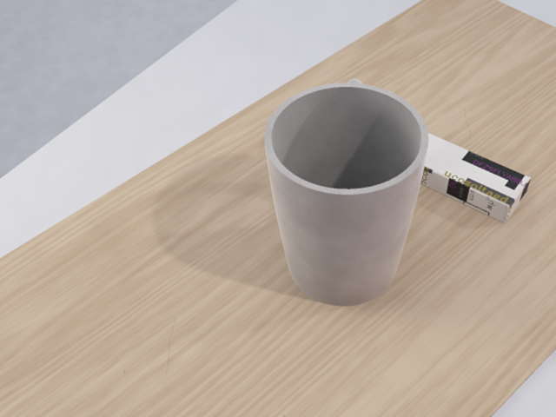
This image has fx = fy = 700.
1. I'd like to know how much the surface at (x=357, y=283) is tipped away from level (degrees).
84
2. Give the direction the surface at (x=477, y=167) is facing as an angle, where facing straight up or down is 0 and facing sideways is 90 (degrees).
0
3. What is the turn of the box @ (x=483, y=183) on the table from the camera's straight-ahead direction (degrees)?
49
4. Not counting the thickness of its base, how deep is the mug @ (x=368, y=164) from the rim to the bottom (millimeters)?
102
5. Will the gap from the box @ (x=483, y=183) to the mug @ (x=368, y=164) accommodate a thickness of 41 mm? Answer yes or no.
no
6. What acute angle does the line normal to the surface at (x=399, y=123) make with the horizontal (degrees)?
2
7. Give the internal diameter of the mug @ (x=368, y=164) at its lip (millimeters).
77
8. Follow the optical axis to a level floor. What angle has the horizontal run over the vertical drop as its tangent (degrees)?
42
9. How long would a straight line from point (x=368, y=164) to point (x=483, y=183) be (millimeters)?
86
